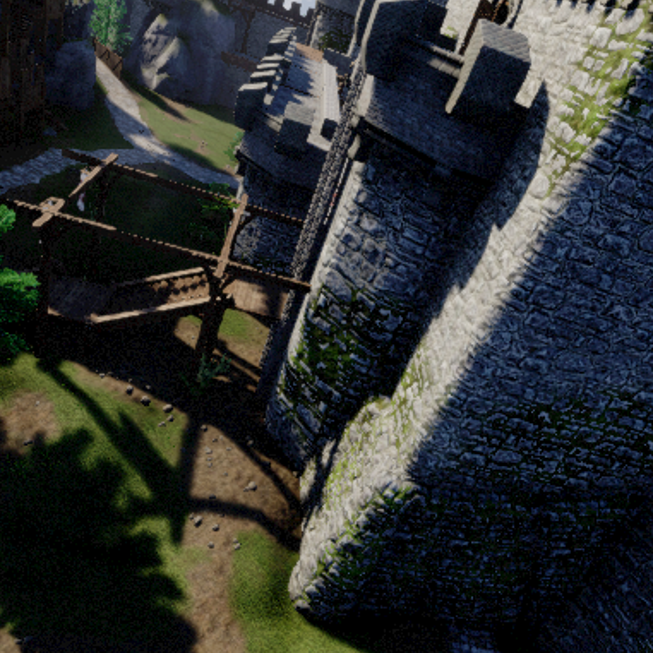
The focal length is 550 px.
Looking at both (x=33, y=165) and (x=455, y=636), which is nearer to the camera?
(x=455, y=636)

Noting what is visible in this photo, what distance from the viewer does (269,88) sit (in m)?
30.5

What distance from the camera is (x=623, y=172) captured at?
11.3 metres

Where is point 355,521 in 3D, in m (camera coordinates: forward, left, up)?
(16.73, -0.90, -5.85)

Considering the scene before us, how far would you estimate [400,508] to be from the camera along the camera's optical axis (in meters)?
16.3

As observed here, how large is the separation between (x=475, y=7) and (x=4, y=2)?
78.7 feet

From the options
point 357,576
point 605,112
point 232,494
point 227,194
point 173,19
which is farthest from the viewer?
point 173,19

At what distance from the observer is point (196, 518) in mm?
19342

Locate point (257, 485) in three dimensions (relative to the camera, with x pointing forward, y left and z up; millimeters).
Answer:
(21401, 2616, -6094)

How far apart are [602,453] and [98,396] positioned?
59.1 ft

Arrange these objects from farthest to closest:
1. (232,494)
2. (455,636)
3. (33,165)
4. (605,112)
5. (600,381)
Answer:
1. (33,165)
2. (232,494)
3. (455,636)
4. (600,381)
5. (605,112)

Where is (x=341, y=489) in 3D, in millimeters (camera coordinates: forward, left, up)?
(18820, -545, -5490)

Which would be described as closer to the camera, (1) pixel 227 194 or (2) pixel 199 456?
(2) pixel 199 456

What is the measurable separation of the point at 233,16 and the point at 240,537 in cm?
6452

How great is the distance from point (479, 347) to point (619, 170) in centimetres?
519

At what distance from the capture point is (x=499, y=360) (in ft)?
46.2

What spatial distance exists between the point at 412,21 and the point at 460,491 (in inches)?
537

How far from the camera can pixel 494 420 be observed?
15.2 meters

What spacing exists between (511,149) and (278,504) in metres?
15.0

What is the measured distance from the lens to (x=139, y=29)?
213ft

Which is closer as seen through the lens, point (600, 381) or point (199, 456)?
point (600, 381)

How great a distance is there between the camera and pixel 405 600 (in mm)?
18230

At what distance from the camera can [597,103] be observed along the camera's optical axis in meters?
11.2
